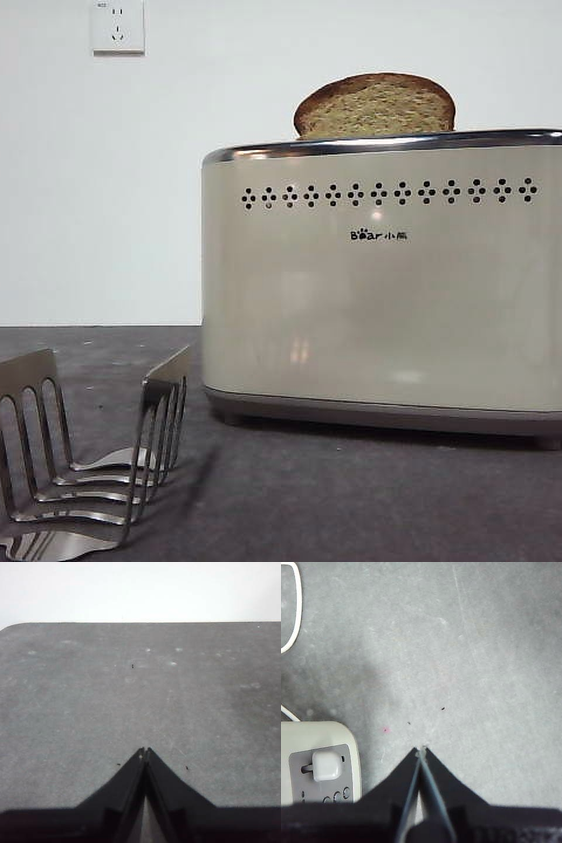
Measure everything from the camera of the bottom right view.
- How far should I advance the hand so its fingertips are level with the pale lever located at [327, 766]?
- about 100 mm
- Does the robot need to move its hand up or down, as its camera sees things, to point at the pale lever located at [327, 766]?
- down
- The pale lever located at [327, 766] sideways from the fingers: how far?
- left: 93 mm
